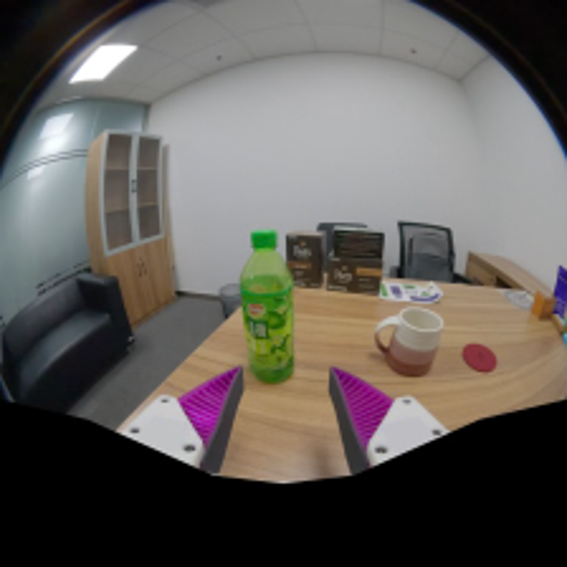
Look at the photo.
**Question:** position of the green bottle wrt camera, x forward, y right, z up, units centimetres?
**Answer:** 23.8, -1.9, -3.0

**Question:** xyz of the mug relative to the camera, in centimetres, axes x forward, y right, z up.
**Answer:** 24.9, 16.1, -7.3

